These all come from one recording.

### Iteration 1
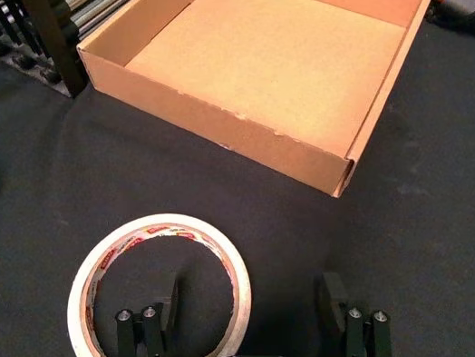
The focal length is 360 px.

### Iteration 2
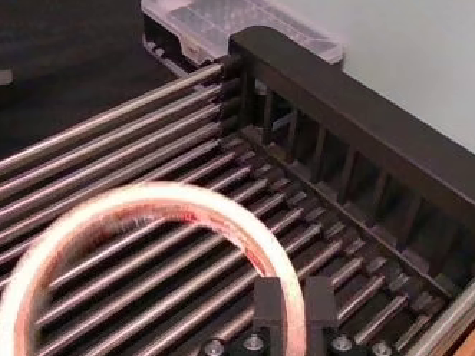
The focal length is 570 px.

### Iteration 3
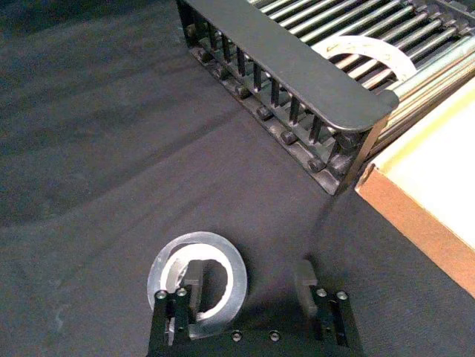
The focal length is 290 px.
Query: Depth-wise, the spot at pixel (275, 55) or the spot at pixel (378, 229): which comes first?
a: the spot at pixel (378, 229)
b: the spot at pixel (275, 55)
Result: b
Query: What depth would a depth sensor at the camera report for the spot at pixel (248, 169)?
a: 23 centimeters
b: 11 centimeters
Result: a
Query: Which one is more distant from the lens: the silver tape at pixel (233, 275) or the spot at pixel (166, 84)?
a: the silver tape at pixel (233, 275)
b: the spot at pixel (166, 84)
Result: b
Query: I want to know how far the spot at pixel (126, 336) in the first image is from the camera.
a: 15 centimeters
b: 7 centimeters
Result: a
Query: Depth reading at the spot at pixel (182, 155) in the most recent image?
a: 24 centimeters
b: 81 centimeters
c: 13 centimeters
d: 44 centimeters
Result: a
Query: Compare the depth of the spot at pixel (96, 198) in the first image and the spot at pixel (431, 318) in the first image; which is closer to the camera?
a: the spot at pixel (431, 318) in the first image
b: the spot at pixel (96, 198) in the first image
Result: a
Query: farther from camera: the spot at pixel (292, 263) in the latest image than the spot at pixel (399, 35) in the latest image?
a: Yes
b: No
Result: b
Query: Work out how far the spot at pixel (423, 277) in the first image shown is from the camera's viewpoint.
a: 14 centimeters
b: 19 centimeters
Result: b
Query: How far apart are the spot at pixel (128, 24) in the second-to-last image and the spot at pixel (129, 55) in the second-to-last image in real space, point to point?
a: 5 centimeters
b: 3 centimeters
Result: a
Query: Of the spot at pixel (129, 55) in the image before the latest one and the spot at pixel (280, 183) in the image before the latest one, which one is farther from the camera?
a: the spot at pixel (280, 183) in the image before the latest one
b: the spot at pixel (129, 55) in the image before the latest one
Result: b
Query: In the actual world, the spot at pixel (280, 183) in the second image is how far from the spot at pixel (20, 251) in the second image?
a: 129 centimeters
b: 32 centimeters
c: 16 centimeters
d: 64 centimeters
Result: c
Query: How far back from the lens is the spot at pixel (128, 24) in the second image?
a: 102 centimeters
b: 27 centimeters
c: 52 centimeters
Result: c
